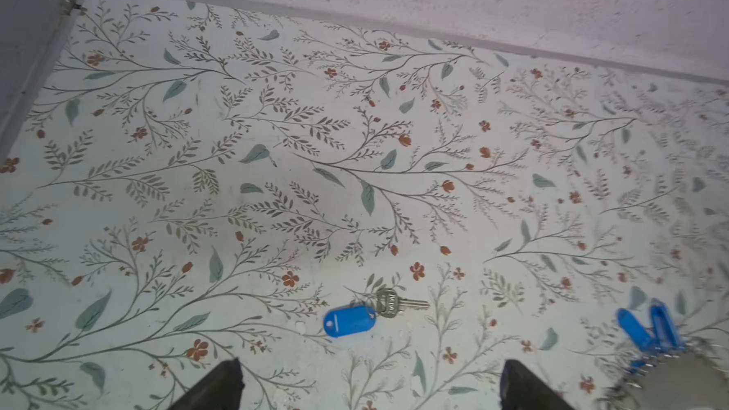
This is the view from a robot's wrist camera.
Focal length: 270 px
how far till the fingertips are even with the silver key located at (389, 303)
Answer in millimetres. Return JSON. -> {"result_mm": 144}
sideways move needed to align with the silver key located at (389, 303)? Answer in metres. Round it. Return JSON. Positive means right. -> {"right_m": 0.02}
